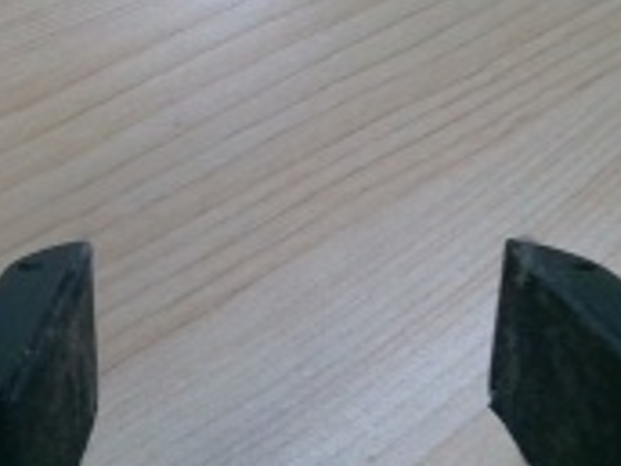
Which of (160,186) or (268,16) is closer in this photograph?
(160,186)

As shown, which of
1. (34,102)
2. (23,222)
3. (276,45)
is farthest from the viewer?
(276,45)

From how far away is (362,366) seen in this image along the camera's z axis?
0.519 feet

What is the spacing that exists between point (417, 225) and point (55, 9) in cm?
11.5

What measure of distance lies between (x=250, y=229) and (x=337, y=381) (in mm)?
40

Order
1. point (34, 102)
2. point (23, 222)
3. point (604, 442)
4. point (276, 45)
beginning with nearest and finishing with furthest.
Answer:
point (604, 442)
point (23, 222)
point (34, 102)
point (276, 45)

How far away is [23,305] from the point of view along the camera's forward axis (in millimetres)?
79

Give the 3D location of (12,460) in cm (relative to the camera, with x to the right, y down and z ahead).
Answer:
(-2.6, 2.0, 6.5)

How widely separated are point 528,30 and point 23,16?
0.452 feet

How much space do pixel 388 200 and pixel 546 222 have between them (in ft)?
0.117

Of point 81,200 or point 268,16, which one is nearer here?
point 81,200

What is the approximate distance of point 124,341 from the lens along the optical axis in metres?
0.155

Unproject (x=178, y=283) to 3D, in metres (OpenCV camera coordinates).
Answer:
(-0.028, 0.011, 0.165)

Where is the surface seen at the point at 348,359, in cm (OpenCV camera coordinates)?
(0.7, 2.5, 15.9)

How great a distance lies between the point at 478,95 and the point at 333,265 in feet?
0.216

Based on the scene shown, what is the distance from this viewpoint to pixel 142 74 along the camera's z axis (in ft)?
0.654

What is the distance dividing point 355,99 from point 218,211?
5.0 centimetres

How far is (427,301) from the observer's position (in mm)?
169

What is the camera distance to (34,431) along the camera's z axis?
0.070m

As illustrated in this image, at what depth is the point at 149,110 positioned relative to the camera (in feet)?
0.631

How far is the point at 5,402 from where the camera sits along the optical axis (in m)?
0.064

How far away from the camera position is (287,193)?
0.182 metres

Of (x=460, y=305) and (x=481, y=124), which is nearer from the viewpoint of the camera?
(x=460, y=305)
